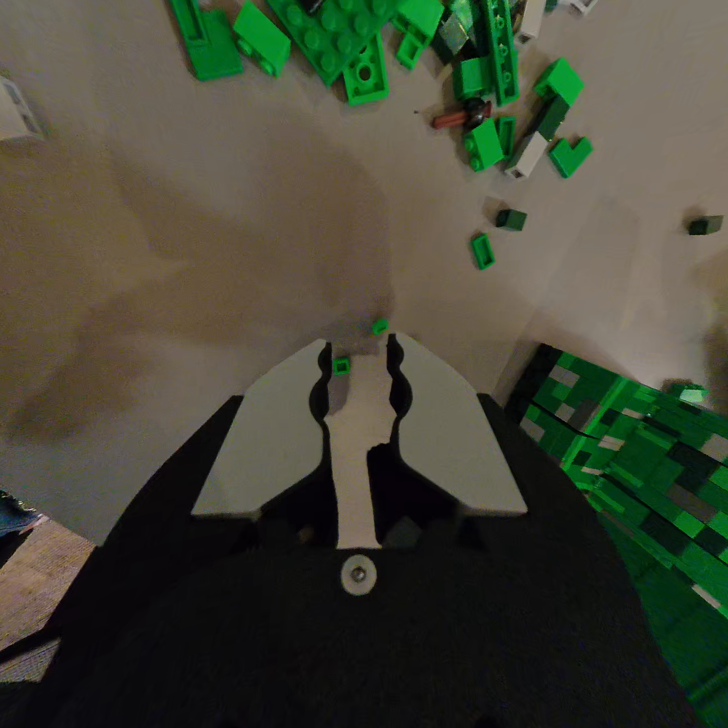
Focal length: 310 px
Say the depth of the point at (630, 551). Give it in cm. ~21.7 cm
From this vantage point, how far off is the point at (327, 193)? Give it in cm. ~13.2 cm
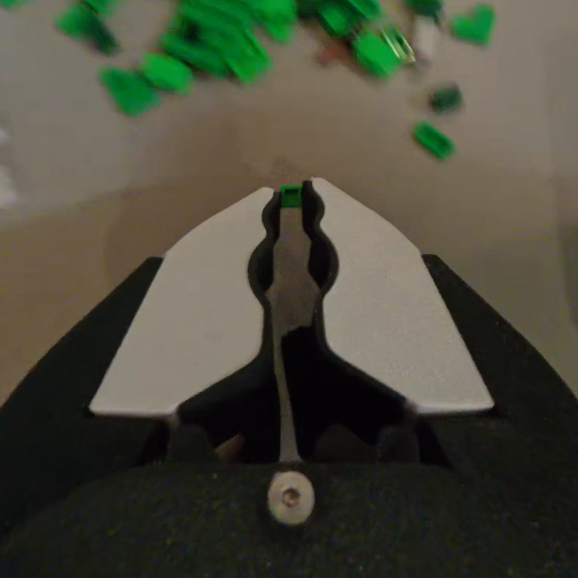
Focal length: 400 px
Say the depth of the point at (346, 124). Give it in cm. ~16.5 cm
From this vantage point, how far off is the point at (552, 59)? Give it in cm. ~15.8 cm
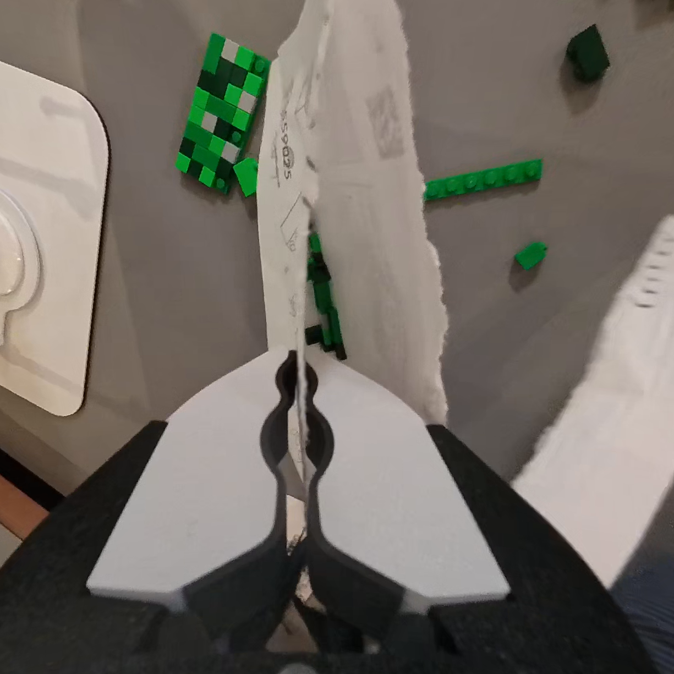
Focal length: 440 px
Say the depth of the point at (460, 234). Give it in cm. ~22.5 cm
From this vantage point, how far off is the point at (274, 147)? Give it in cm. ~15.0 cm
